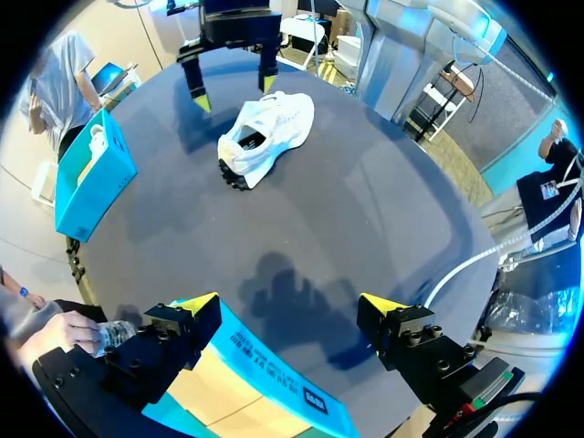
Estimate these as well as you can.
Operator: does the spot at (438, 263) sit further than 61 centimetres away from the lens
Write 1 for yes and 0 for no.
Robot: 0
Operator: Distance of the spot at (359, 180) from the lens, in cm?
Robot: 40.5 centimetres.
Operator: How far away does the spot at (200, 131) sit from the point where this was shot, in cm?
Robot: 44.2 centimetres.
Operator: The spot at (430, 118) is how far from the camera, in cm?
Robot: 123.5 centimetres.
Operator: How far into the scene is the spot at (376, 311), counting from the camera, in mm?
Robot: 90 millimetres.
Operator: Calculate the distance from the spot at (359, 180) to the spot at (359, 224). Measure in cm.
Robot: 10.3 centimetres.
